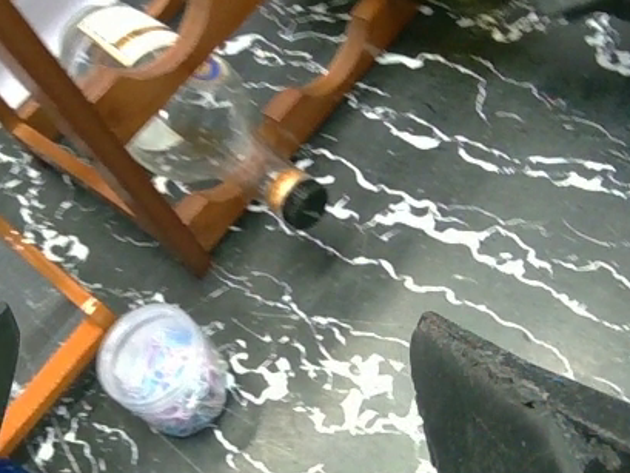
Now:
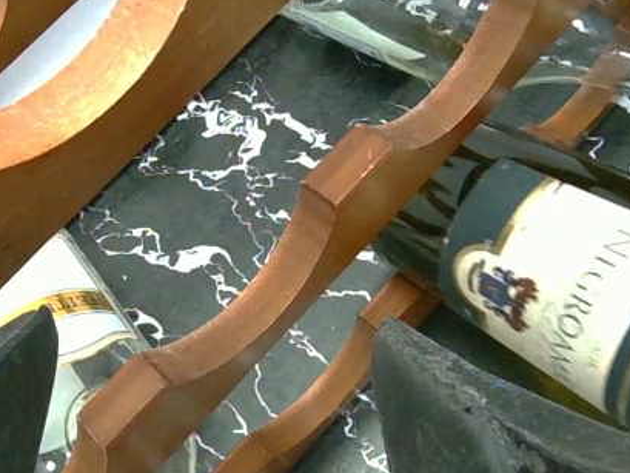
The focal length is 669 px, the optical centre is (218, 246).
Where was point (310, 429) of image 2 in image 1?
[326, 89]
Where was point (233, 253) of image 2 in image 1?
[265, 36]
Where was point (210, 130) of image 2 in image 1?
out of view
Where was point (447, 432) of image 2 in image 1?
on the gripper
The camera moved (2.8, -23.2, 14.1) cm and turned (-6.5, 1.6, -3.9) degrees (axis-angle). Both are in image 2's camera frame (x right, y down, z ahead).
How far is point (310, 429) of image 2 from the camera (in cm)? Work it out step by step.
In image 1: (326, 89)
Lens distortion: small
Without the rotation = (326, 89) rotated by (6.5, -1.6, 3.9) degrees = (324, 15)
Disparity in y = 15 − 429 = -414 px
Pixels from centre = 15 − 246 = -231 px
Depth = (focal length × move down − pixels from centre × move ahead) ÷ disparity = (669 × (-23.2) − (-231) × 14.1) ÷ (-414) = (-15520.8 − (-3257.1)) ÷ (-414) = -12263.7 ÷ (-414) = 29.6 cm
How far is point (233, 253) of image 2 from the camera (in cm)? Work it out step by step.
In image 1: (265, 36)
Lens distortion: small
Without the rotation = (265, 36) rotated by (6.5, -1.6, 3.9) degrees = (265, -47)
Disparity in y = -47 − 253 = -300 px
Pixels from centre = -47 − 246 = -293 px
Depth = (focal length × move down − pixels from centre × move ahead) ÷ disparity = (669 × (-23.2) − (-293) × 14.1) ÷ (-300) = (-15520.8 − (-4131.3)) ÷ (-300) = -11389.5 ÷ (-300) = 38.0 cm
